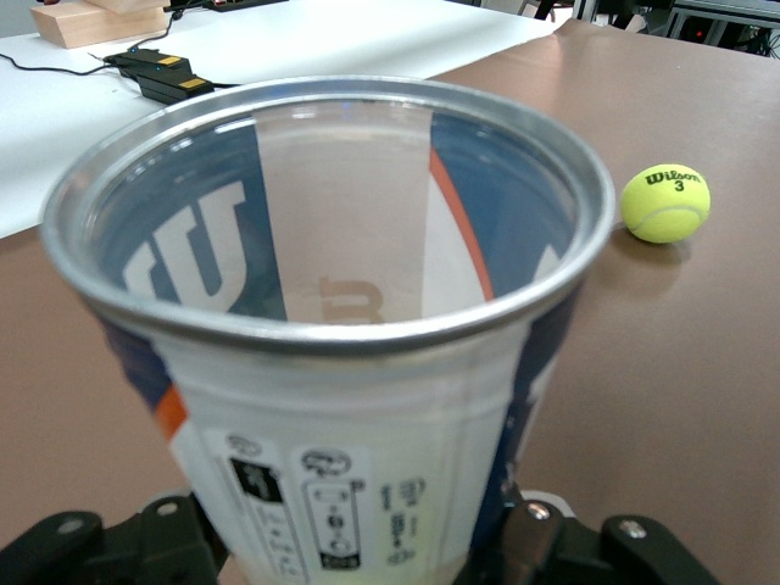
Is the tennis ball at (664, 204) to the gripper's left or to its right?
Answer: Easy: right.
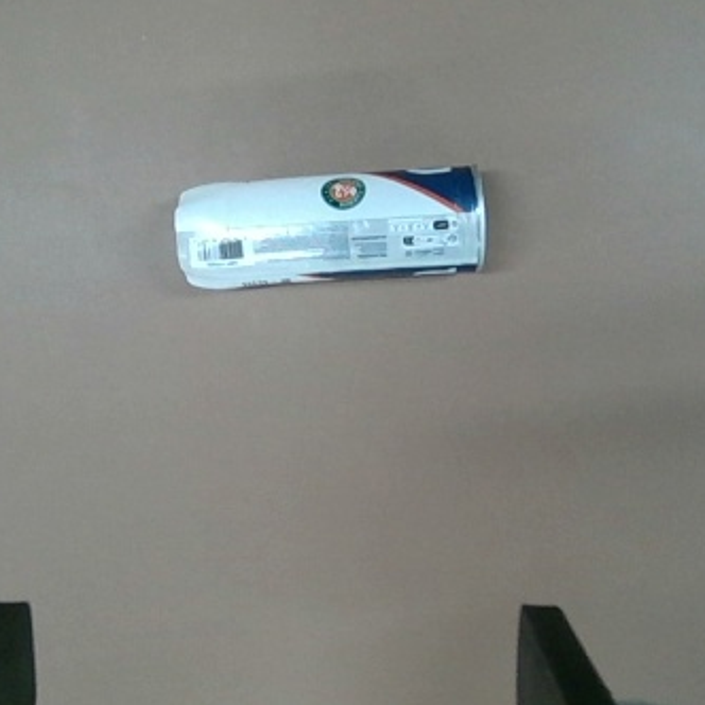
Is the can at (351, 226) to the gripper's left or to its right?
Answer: Easy: right.
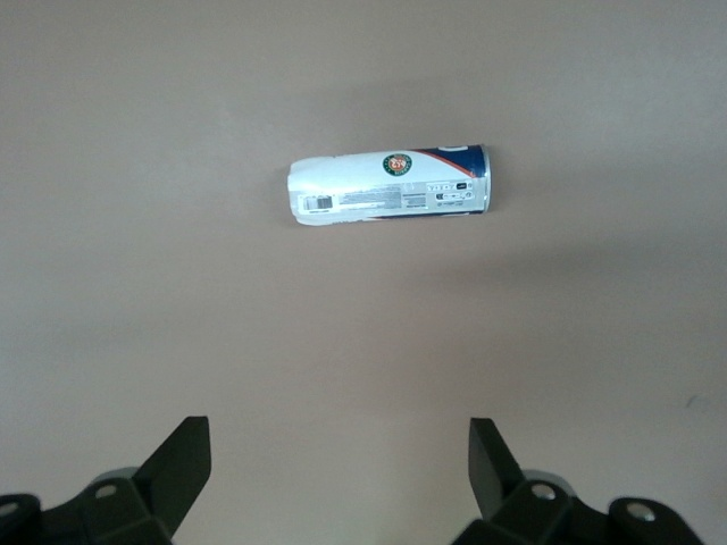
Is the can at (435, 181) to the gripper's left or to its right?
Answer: Easy: right.
